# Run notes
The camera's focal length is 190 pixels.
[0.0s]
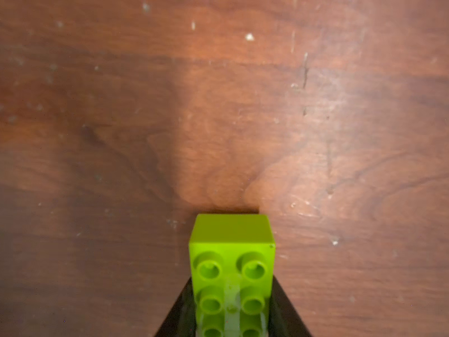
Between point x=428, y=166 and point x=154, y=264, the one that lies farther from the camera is point x=154, y=264.
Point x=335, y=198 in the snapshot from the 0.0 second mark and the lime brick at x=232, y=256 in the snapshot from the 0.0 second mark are 5.5 centimetres apart.
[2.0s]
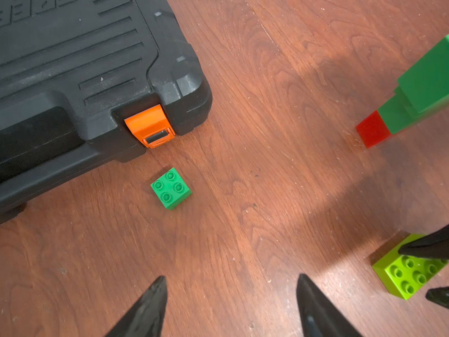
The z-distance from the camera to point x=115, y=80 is 18.1 centimetres.
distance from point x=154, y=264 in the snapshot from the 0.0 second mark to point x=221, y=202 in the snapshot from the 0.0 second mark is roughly 5.4 centimetres
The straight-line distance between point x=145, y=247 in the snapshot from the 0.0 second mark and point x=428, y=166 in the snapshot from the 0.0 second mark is 14.2 centimetres.
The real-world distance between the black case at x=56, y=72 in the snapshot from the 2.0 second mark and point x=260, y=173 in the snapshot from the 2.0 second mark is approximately 22.6 centimetres.
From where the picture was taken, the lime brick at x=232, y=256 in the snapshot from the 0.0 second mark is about 7.1 centimetres away.
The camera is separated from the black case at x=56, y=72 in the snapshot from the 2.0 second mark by 18.6 centimetres.
